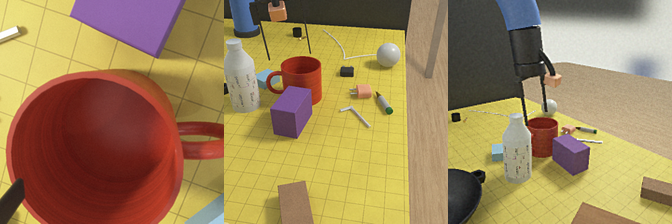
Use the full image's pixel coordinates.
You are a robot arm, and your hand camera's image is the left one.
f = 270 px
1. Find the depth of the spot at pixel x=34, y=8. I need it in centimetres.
Around 21.3 centimetres.
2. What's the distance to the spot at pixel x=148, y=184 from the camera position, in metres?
Estimated at 0.184 metres.
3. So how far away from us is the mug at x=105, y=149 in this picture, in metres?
Close to 0.218 metres.
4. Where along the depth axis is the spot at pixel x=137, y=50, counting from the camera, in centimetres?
The camera is 20.4 centimetres from the spot at pixel x=137, y=50.
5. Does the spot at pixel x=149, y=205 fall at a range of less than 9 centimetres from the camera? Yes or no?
No.
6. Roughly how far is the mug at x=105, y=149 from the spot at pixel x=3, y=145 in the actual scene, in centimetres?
Straight line: 9.2 centimetres.
